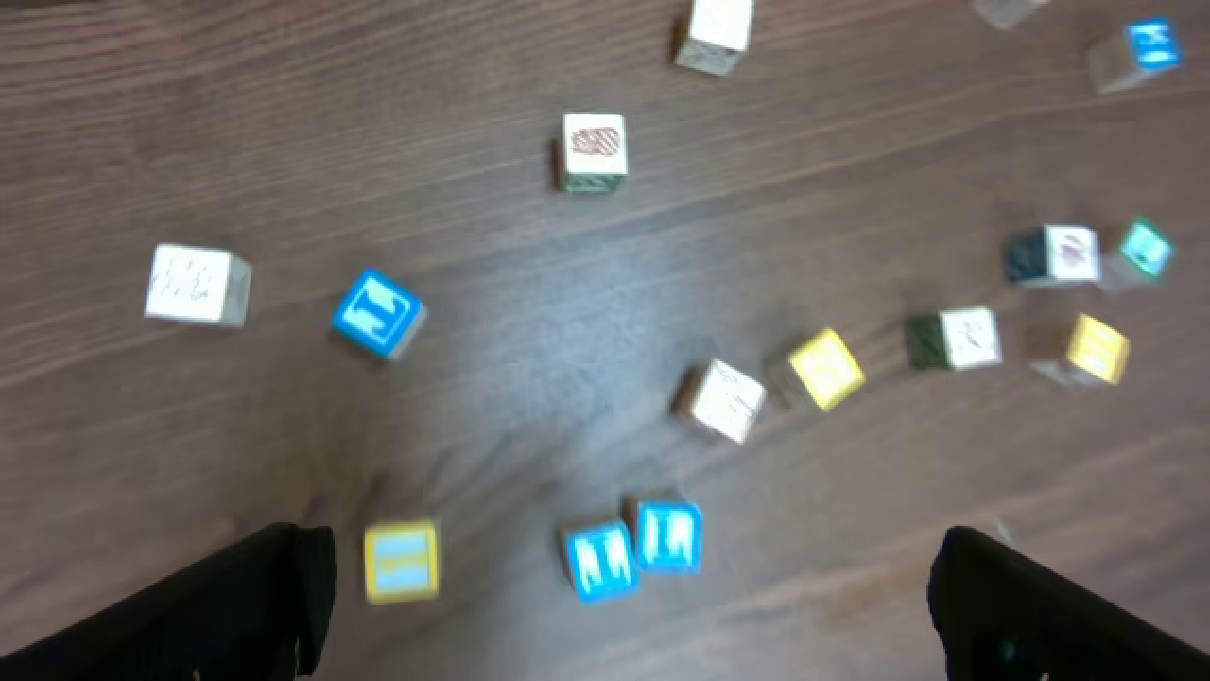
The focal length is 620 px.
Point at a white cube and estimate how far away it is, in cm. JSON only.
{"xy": [195, 286], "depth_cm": 26.5}
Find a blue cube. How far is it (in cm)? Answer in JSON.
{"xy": [377, 313], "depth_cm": 27.9}
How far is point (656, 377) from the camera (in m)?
0.332
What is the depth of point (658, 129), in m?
0.346
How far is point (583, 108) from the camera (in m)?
0.339
